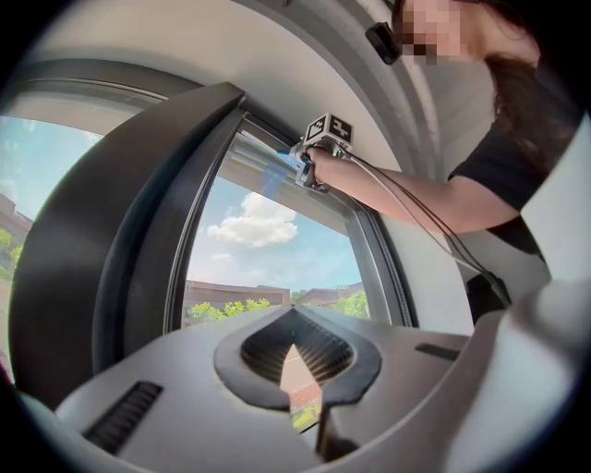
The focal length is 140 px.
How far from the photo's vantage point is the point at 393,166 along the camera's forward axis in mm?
634

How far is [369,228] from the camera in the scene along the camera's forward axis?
2.410ft

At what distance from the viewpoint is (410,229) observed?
600mm

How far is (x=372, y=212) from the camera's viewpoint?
758 millimetres

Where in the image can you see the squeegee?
(289, 157)

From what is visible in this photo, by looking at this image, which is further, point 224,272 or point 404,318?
point 404,318

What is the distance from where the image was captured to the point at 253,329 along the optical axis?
0.068 metres

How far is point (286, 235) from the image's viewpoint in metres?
0.501

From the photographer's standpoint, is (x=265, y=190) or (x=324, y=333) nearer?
(x=324, y=333)

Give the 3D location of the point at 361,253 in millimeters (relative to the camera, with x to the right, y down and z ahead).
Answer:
(398, 93, 742)

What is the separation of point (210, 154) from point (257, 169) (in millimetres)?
330

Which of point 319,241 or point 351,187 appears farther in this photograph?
point 319,241

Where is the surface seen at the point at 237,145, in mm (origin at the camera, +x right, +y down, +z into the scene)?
(-183, -313, 406)

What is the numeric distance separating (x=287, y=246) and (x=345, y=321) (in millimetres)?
416

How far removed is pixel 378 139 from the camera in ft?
1.646

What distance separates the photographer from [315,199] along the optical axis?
2.164 ft

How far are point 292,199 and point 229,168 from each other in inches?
10.52

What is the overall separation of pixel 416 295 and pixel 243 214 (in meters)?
0.829
